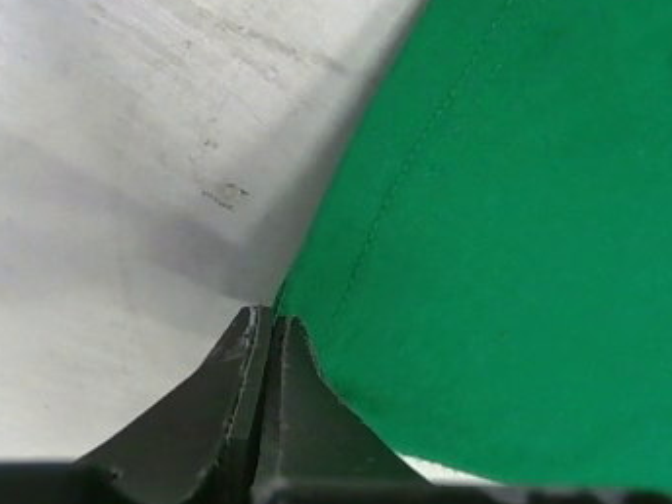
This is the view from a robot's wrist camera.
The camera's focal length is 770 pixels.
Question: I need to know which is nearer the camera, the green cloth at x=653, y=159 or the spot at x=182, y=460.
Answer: the spot at x=182, y=460

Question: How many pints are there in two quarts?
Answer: Four pints

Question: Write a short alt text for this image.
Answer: Close-up of a robot gripper at the edge of a stitched green fabric.

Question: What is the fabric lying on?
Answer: A pale, scuffed surface

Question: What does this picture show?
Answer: A dark gripper is at the edge of a green cloth with a stitched hem, which lies on a scuffed, pale surface.

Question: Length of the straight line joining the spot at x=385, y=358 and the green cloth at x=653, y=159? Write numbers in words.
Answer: eight centimetres

